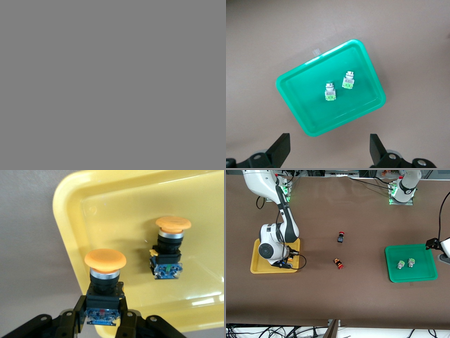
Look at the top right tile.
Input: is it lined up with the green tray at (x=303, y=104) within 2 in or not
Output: no
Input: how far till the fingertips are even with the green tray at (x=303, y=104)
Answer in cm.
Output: It's 35.2 cm.
